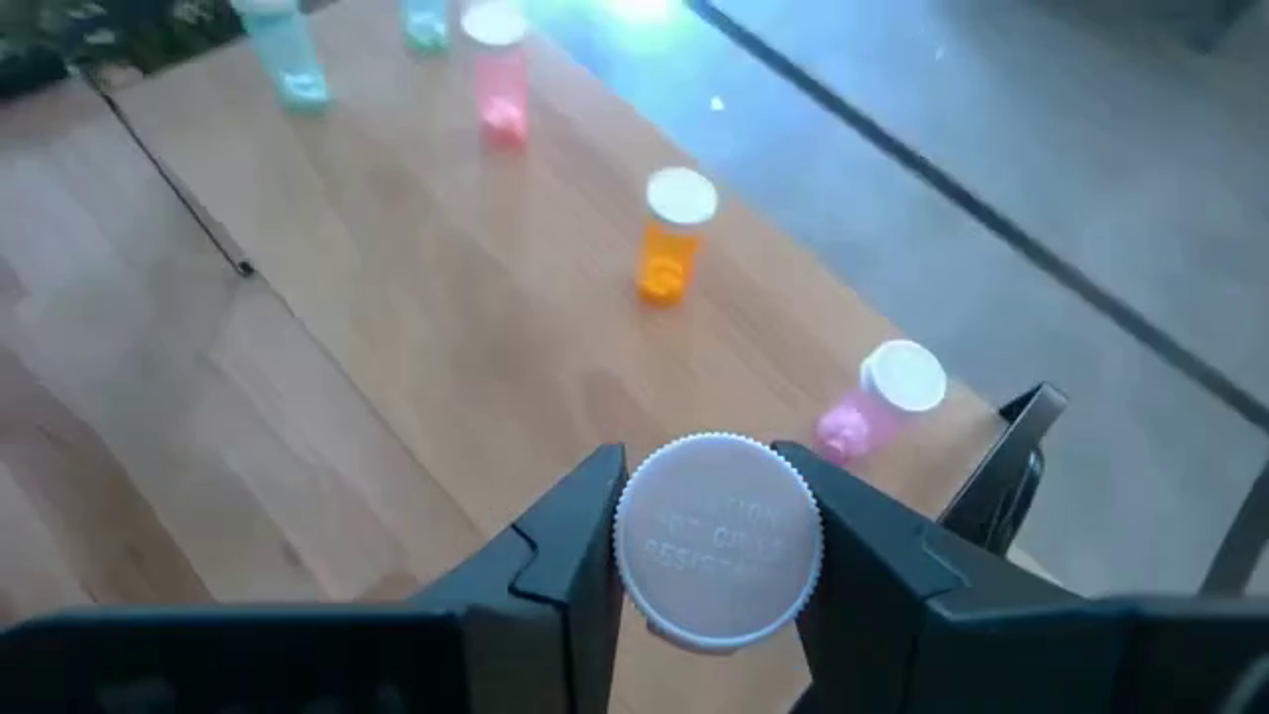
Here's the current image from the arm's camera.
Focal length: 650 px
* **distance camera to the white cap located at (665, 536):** 7.9cm.
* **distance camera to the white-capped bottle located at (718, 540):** 7.8cm.
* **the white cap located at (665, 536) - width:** 2.6cm.
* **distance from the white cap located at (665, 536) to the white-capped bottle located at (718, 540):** 0.7cm.
